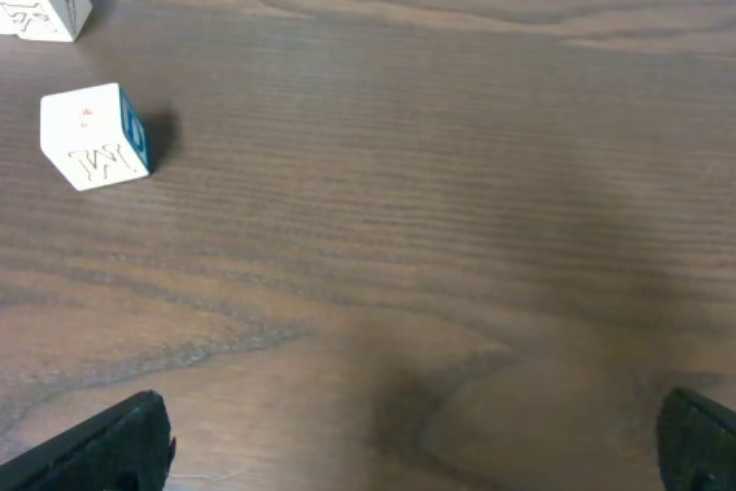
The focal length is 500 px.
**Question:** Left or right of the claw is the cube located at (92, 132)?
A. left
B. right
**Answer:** A

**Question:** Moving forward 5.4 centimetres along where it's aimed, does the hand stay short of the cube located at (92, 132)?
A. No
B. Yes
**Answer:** B

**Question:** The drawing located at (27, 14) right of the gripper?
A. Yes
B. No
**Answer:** B

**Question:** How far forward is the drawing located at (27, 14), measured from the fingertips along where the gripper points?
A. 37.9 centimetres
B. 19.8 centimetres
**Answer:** B

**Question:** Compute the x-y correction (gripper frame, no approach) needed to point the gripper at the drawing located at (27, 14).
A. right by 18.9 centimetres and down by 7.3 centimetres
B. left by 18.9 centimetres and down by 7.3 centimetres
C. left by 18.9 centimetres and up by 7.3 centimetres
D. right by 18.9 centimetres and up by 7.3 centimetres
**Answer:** C

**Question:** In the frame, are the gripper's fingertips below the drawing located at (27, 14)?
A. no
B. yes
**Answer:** B

